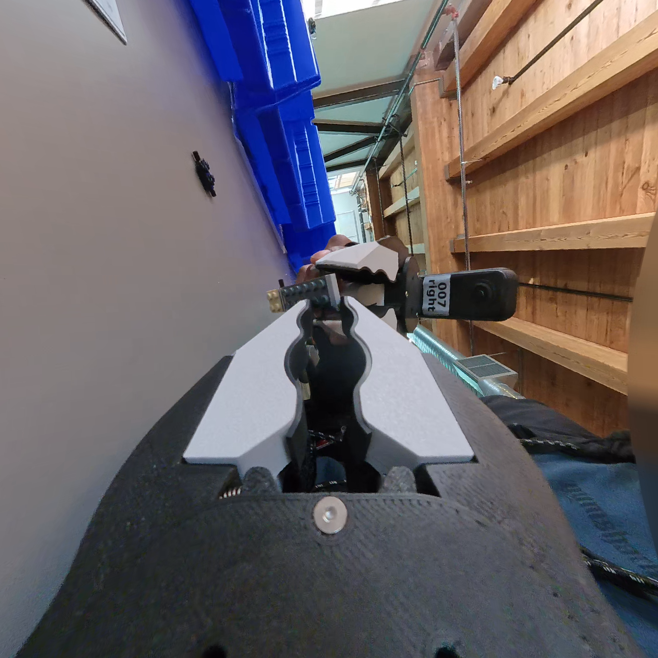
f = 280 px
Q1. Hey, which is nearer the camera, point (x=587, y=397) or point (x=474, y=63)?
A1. point (x=587, y=397)

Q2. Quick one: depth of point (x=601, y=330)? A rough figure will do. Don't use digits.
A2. two hundred seventy-five centimetres

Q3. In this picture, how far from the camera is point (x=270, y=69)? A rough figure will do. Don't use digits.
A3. thirty centimetres

